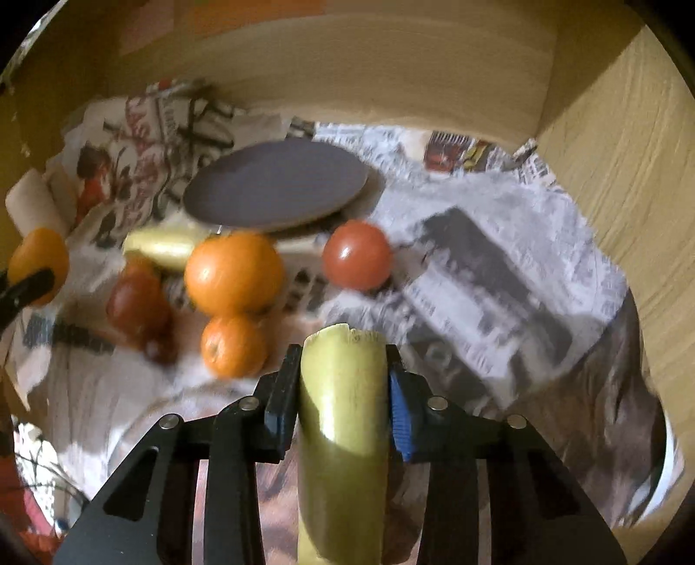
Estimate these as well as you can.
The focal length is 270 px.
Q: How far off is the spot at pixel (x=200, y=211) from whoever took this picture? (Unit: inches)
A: 9 in from the camera.
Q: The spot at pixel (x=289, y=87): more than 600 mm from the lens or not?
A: no
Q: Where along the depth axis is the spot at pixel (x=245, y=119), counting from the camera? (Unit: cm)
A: I'd say 29 cm.
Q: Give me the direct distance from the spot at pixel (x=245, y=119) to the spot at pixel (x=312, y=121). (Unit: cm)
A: The distance is about 10 cm.
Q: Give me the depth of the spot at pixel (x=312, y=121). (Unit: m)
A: 0.34 m, roughly.
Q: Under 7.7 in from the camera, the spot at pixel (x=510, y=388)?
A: yes
